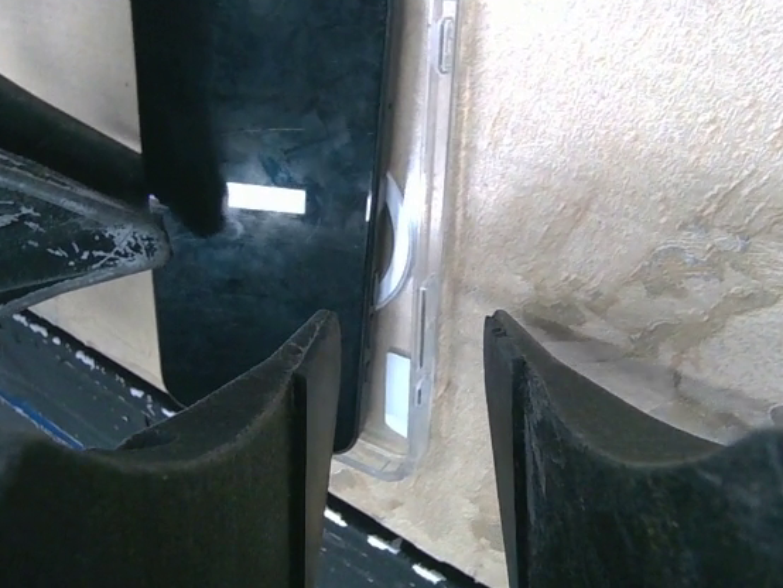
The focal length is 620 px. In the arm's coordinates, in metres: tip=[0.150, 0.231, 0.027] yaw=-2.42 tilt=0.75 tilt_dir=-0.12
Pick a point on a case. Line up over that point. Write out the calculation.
Case: at (392, 444)
Going straight down, the gripper lands at: (452, 294)
Error right in the image ≈ -0.020 m
Error up in the image ≈ -0.058 m
Image right, in the arm's axes = (cos(yaw), sin(yaw)) = (cos(-2.42), sin(-2.42)) = (-0.751, -0.661)
Image up, in the arm's axes = (-sin(yaw), cos(yaw)) = (0.661, -0.751)
Move = error right × image right + error up × image up = -0.020 × (-0.751, -0.661) + (-0.058) × (0.661, -0.751) = (-0.023, 0.057) m
New position = tip + move = (0.150, 0.231) + (-0.023, 0.057) = (0.127, 0.288) m
Length of the move = √((-0.023)² + 0.057²) = 0.061 m
Lined up before the move (within 0.02 m)? 0.061 ≥ 0.02, so no
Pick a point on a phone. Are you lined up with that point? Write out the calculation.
Phone: at (263, 9)
Going straight down, the gripper lands at: (452, 294)
Error right in the image ≈ -0.036 m
Error up in the image ≈ 0.071 m
Image right, in the arm's axes = (cos(yaw), sin(yaw)) = (cos(-2.42), sin(-2.42)) = (-0.751, -0.661)
Image up, in the arm's axes = (-sin(yaw), cos(yaw)) = (0.661, -0.751)
Move = error right × image right + error up × image up = -0.036 × (-0.751, -0.661) + 0.071 × (0.661, -0.751) = (0.074, -0.030) m
New position = tip + move = (0.150, 0.231) + (0.074, -0.030) = (0.224, 0.201) m
Length of the move = √(0.074² + (-0.030)²) = 0.080 m
Lined up (within 0.02 m)? 0.080 ≥ 0.02, so no
